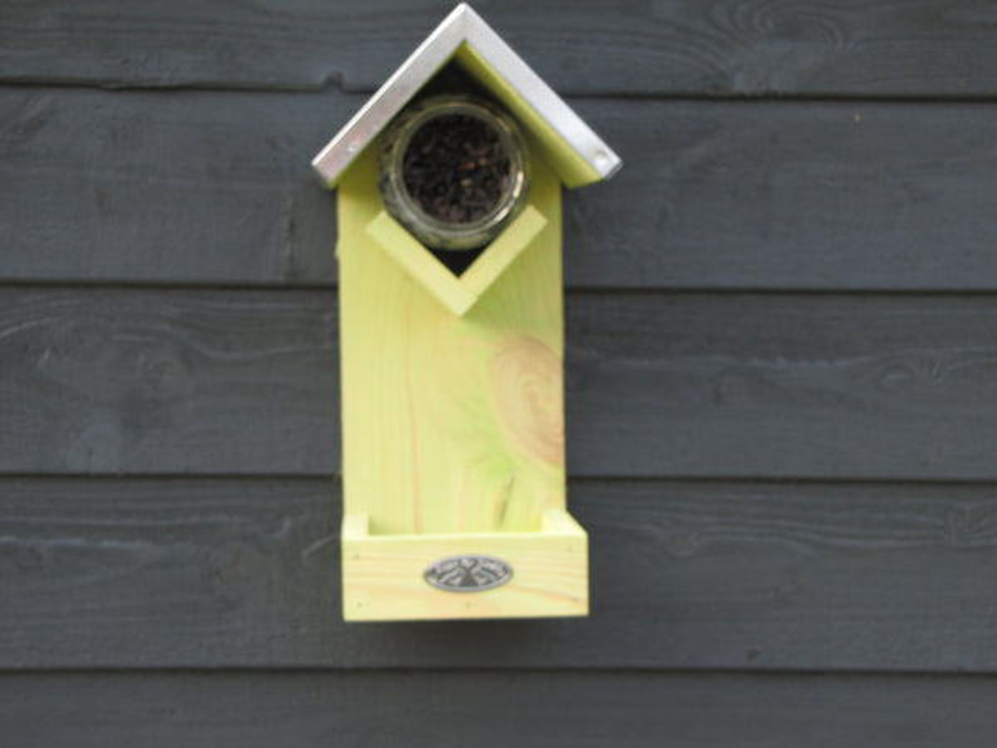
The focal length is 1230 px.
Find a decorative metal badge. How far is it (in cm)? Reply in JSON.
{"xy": [467, 574], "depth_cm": 59.5}
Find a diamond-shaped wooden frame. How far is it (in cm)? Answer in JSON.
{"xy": [439, 271], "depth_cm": 60.4}
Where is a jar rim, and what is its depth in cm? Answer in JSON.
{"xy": [451, 228], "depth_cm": 61.5}
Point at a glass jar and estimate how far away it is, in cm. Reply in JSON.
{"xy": [454, 172], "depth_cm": 62.2}
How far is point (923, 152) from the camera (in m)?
0.67
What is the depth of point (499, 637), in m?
0.68
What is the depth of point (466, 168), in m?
0.62
